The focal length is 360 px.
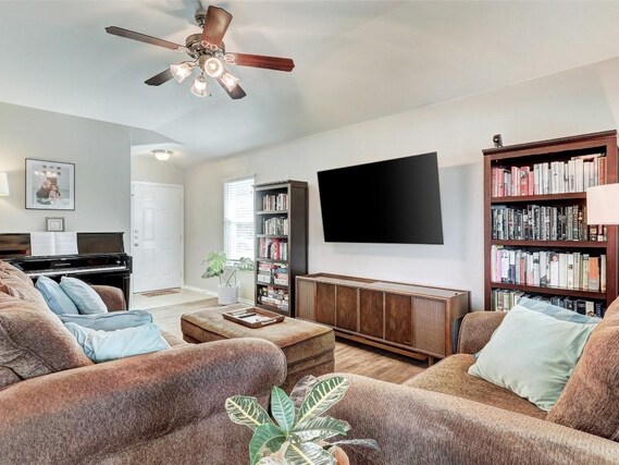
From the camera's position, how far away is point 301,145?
460cm

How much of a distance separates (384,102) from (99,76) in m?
2.85

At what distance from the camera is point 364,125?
3.92m

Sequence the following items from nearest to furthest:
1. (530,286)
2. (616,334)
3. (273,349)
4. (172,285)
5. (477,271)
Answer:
(616,334), (273,349), (530,286), (477,271), (172,285)

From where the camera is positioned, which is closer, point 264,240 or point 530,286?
point 530,286

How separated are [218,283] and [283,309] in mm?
2047

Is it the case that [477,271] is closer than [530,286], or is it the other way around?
[530,286]

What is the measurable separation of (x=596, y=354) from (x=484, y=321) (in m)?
1.13

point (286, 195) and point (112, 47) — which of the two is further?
point (286, 195)

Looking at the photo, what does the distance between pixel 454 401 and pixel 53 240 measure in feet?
15.4

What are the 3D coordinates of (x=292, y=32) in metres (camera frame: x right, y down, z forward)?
(-0.14, -1.56, 2.82)

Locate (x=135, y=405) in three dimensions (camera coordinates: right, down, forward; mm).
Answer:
(-550, 546, 1138)

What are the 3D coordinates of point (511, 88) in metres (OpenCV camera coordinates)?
(1.61, -1.15, 2.92)

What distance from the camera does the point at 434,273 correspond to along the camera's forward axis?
3417 mm

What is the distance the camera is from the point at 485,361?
1.66 m

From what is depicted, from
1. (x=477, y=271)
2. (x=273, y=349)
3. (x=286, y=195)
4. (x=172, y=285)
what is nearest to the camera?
(x=273, y=349)

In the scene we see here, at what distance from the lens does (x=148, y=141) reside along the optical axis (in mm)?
5179

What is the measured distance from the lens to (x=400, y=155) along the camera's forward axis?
3.64 metres

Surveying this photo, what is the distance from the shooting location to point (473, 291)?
317 cm

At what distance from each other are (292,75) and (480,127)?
5.89 feet

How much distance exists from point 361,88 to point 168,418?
3.13 m

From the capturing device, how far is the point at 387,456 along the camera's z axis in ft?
3.22

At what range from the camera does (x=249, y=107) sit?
4217 millimetres
